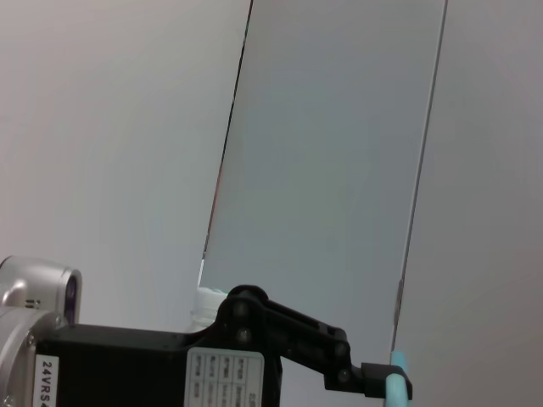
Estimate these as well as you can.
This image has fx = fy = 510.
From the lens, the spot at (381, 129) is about 61 cm away.
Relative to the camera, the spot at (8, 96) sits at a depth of 66 cm.
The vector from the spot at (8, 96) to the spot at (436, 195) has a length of 54 cm.
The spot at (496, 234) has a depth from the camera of 48 cm.
